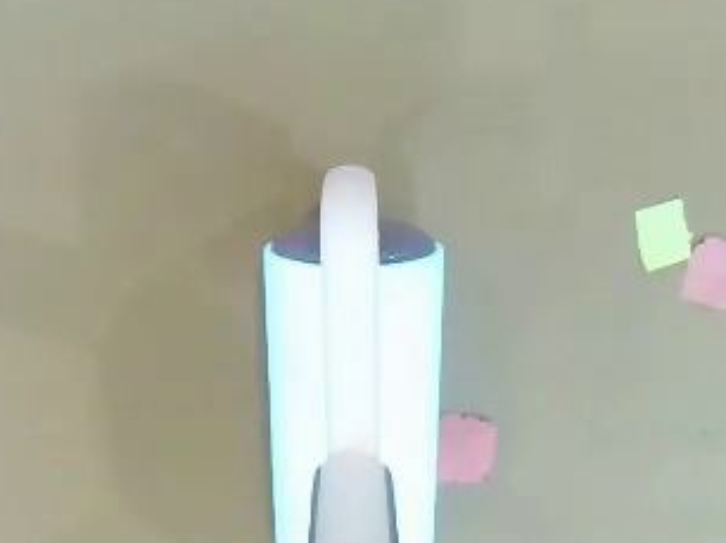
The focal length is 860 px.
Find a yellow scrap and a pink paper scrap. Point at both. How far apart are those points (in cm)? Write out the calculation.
Yellow scrap: pixel (665, 233), depth ≈ 25.5 cm
Pink paper scrap: pixel (466, 446), depth ≈ 26.6 cm
Gap in the image plane ≈ 9.2 cm
Depth gap = 26.6 − 25.5 = 1.1 cm
Total distance = √(gap in the image plane² + depth gap²) = √(9.2² + 1.1²) = 9.3 cm
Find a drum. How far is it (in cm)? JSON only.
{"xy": [295, 382], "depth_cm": 19.6}
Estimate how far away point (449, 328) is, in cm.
25.0
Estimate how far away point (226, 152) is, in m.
0.218
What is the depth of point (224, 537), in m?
0.259
